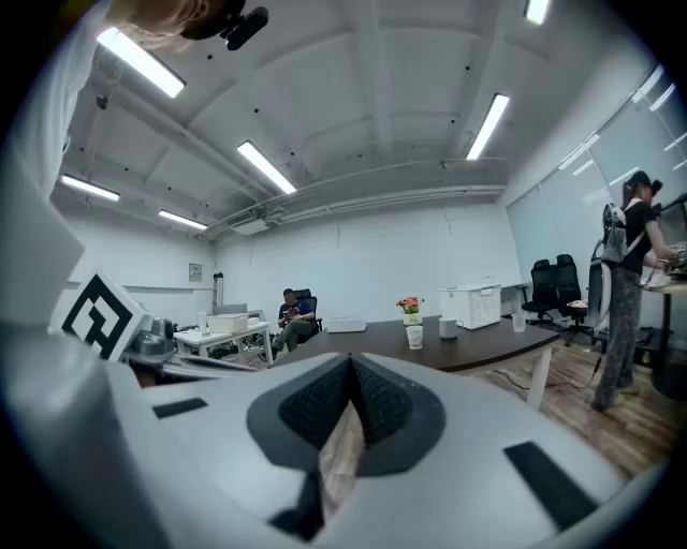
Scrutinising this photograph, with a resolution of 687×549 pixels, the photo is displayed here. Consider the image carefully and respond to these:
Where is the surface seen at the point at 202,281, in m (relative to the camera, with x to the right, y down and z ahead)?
(-4.658, 0.250, 3.993)

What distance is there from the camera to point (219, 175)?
7.833 ft

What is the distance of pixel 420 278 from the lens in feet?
10.19

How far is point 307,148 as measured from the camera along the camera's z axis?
2.52m

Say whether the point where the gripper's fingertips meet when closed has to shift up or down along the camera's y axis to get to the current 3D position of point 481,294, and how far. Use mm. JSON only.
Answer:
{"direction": "down", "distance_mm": 54}

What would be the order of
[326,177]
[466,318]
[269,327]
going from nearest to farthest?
[466,318]
[326,177]
[269,327]

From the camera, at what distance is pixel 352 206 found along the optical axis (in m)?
3.15

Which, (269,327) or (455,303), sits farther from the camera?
(269,327)

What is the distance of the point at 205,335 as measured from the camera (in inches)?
40.64

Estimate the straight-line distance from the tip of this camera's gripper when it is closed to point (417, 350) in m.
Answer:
0.63

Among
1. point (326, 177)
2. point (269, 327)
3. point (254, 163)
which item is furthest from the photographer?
point (269, 327)

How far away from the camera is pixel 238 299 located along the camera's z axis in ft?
13.50

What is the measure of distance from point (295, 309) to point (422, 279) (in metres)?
2.43

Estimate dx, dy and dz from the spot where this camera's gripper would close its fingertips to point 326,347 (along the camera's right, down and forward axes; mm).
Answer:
(-115, 318, 651)

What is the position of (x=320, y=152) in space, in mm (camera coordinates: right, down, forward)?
(-603, -2356, 2690)

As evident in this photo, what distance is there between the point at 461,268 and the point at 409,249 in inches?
44.66

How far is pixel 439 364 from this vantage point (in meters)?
0.46

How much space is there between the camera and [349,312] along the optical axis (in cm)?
337.1

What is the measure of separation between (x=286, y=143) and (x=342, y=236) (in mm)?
2194

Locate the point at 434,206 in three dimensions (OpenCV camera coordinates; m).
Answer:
(1.824, -1.483, 3.190)

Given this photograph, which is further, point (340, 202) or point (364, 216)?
point (364, 216)

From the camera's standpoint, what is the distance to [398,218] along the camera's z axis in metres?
3.35

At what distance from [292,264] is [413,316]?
339.4 centimetres

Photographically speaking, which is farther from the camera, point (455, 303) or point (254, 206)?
point (254, 206)

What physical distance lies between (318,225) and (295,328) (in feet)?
8.48

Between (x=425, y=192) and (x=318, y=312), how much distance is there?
333.4 centimetres

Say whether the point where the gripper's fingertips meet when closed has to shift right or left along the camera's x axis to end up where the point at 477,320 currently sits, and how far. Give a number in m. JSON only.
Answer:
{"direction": "right", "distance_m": 0.651}
